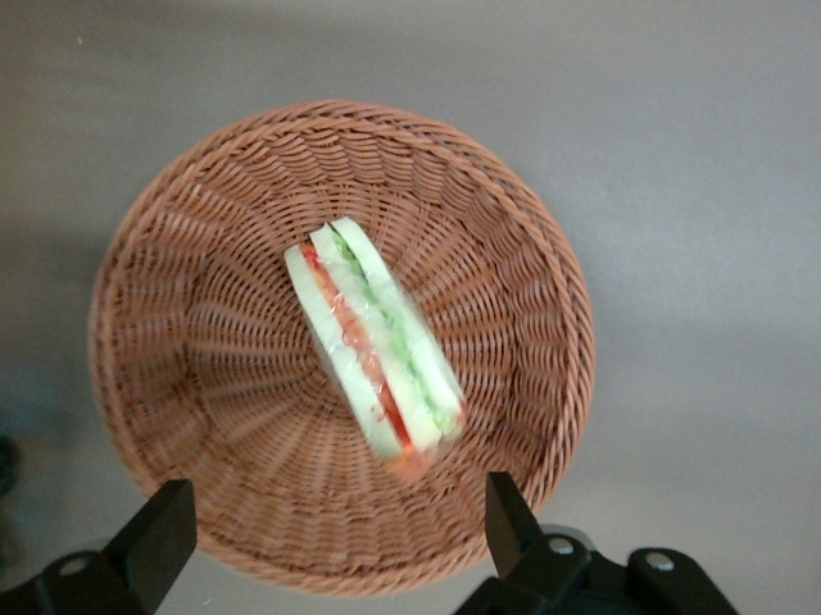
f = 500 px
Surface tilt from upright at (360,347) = 49 deg
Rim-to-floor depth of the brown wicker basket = 4 cm
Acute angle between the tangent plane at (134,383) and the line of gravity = 30 deg
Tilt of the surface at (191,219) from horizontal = 62 deg
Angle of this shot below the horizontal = 82 deg
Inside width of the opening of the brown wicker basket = 27 cm
